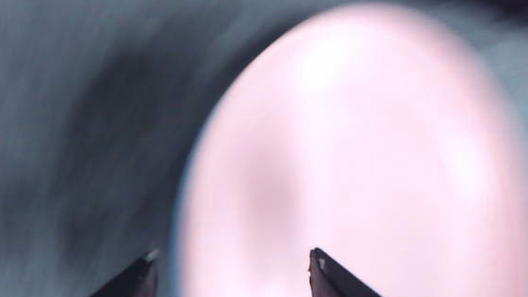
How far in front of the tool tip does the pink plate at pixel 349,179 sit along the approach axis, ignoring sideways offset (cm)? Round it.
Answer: 9
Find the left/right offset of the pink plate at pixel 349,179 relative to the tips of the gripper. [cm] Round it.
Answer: right: 6
